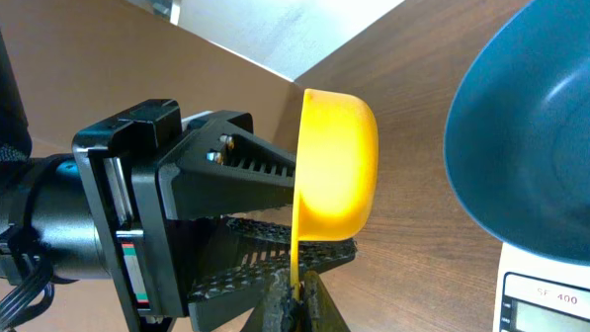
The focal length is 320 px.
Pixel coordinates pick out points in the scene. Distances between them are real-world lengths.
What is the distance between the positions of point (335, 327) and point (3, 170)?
160 millimetres

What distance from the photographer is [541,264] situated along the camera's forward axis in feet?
0.711

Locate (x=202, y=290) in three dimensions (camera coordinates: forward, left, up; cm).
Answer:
(13.7, 4.0, -5.3)

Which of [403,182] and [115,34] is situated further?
[115,34]

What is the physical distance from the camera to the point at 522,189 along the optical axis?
0.218 m

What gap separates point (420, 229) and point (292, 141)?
1.654 feet

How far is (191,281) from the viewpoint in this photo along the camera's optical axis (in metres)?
0.139

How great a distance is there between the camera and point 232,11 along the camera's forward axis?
755mm

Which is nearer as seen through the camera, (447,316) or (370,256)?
(447,316)

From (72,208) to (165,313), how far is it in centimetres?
5.7

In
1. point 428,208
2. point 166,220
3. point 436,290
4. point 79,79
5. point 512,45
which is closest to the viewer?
point 166,220

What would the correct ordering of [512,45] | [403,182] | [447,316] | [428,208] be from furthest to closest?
1. [403,182]
2. [428,208]
3. [447,316]
4. [512,45]

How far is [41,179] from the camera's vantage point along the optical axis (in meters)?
0.136

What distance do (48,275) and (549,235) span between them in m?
0.251

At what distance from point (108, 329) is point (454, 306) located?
786 mm

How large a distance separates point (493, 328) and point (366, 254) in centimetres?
17.8

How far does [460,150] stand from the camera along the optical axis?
22.3cm

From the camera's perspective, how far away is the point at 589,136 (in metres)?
0.204

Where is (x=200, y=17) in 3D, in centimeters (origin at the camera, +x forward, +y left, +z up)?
(81.6, 24.0, 37.7)

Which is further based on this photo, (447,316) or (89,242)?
(447,316)

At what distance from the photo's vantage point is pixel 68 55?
0.771m

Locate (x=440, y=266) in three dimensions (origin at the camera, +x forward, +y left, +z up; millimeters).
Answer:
(312, -144, -99)

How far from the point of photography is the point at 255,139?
0.509 ft
